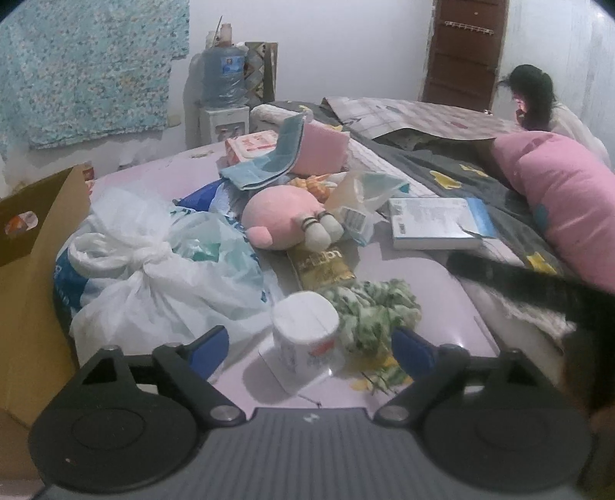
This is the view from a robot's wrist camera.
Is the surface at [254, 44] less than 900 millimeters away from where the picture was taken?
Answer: nope
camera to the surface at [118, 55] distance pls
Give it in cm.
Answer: about 107.6 centimeters
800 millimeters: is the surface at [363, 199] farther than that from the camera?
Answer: nope
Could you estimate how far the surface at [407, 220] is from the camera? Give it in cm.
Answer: about 33.6 centimeters
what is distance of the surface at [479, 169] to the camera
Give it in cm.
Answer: about 60.7 centimeters
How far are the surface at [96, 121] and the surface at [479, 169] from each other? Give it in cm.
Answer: about 196.1 centimeters
